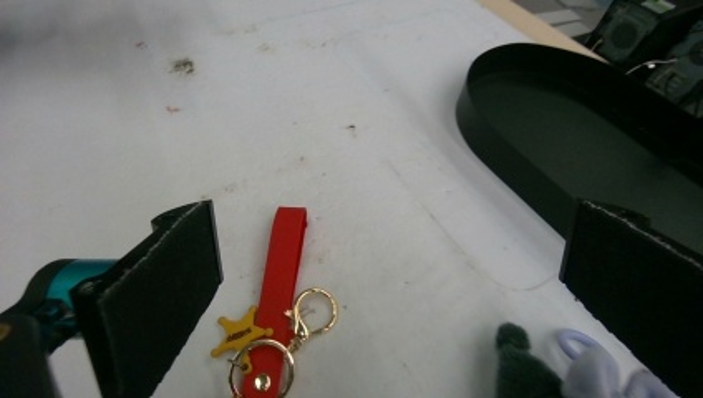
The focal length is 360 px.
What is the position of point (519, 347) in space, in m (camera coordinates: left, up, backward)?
(-0.081, -0.071, -0.171)

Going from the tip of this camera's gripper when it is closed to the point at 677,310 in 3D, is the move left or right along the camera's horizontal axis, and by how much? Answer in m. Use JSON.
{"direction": "right", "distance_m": 0.048}

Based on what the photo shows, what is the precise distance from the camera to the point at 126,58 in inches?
12.11

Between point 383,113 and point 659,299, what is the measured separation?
0.246m

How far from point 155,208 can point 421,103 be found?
0.714 ft

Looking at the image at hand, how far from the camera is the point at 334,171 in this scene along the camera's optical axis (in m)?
0.252

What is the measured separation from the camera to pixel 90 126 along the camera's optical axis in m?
0.258

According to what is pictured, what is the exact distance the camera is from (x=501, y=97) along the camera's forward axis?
12.34 inches

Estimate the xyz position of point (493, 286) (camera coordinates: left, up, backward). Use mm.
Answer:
(-83, -50, -209)

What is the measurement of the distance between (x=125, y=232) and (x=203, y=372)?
97mm

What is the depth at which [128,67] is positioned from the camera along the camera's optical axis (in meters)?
0.301

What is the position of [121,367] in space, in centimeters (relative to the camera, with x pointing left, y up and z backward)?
(3.6, -2.6, -5.6)

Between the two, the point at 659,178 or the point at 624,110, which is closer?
the point at 659,178

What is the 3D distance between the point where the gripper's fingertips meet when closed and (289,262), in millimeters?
98

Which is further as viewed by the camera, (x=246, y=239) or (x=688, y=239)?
(x=688, y=239)

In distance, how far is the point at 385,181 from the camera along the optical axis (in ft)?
0.822

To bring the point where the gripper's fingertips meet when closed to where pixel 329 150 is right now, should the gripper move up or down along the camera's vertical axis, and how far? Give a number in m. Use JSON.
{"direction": "up", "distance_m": 0.045}

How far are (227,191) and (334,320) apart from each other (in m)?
0.109

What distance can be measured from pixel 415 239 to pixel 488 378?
84 mm

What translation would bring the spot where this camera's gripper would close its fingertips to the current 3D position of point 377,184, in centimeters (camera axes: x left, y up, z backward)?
(-0.9, 1.9, -13.6)

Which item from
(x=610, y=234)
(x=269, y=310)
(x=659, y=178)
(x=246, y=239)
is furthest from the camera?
(x=659, y=178)

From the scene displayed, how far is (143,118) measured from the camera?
10.52 inches

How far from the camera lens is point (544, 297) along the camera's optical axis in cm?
20.8

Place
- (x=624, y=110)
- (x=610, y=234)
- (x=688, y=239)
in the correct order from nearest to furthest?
(x=610, y=234) → (x=688, y=239) → (x=624, y=110)

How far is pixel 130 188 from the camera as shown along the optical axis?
0.230 meters

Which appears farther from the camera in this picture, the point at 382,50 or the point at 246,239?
the point at 382,50

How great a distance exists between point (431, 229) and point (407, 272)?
3.6cm
